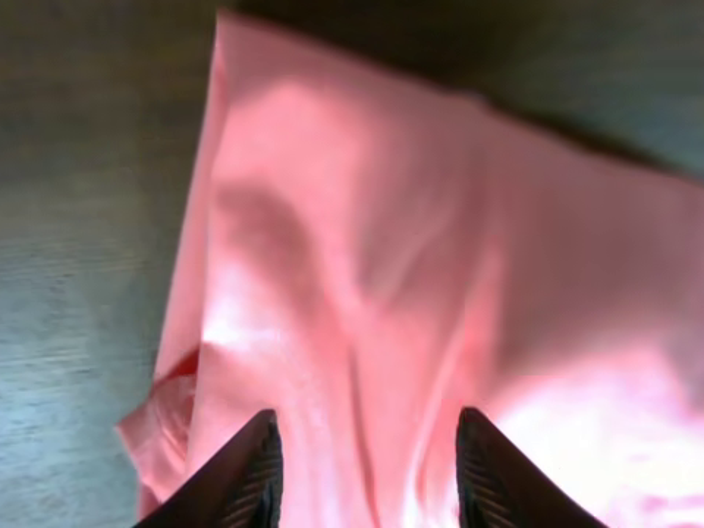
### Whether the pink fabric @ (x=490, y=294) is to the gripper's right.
yes

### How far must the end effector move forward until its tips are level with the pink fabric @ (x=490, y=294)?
The pink fabric @ (x=490, y=294) is 68 millimeters ahead.

